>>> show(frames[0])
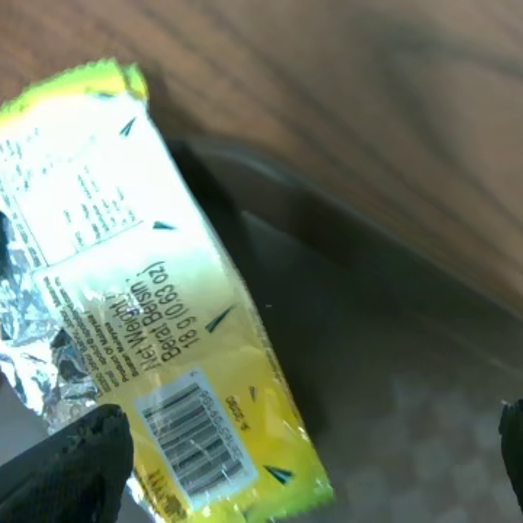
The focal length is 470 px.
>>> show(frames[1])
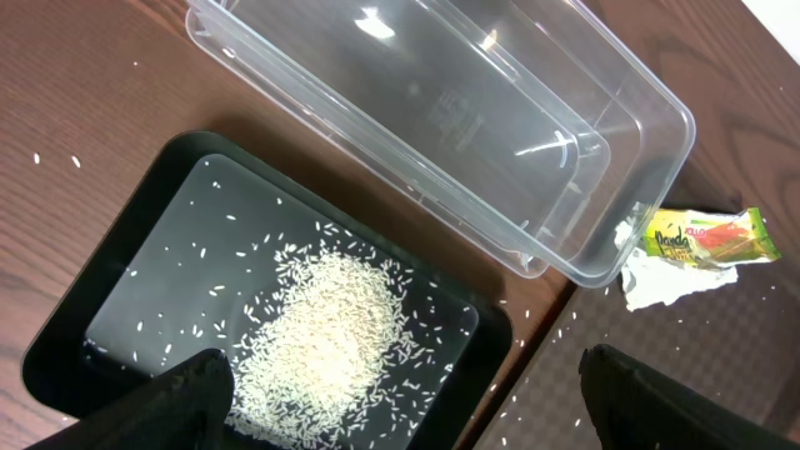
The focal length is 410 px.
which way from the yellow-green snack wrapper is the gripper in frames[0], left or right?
right

